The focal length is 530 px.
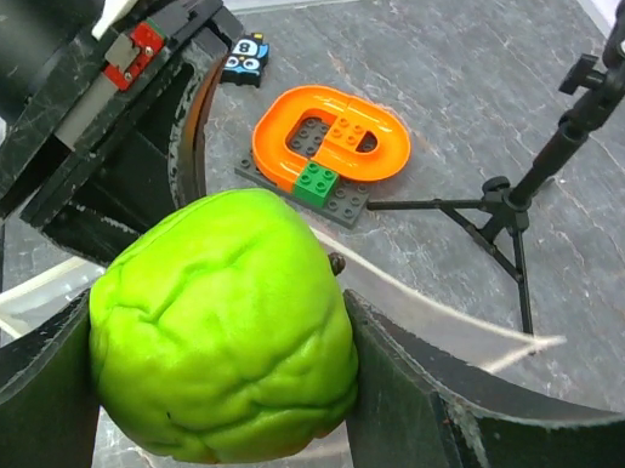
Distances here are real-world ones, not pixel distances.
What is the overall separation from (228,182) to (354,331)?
406 mm

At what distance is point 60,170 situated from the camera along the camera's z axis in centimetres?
16.7

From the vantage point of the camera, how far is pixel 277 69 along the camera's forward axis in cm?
59.8

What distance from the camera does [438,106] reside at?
1.959 feet

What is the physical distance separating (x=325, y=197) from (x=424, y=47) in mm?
268

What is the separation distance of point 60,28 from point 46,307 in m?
0.121

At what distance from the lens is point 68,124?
149 millimetres

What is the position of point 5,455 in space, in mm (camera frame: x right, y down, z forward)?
(-44, 32, 69)

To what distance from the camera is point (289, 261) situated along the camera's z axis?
0.112 m

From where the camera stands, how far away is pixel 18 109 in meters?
0.155

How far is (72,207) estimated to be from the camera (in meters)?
0.184

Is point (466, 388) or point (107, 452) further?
point (107, 452)

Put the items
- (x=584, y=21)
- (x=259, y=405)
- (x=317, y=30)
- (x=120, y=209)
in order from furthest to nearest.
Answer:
(x=584, y=21), (x=317, y=30), (x=120, y=209), (x=259, y=405)

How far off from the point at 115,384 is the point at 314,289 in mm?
47

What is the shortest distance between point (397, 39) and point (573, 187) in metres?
0.255

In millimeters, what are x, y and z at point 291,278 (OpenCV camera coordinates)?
(-5, 9, 110)

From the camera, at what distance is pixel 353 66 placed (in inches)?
24.19

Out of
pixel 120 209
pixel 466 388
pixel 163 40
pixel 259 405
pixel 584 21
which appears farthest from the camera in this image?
pixel 584 21

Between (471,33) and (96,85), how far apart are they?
612 mm

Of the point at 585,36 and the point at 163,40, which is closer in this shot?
the point at 163,40

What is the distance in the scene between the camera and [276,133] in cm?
52.0

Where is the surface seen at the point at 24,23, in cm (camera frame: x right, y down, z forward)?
(-8.5, -6.3, 14.5)

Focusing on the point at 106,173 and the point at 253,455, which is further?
the point at 106,173
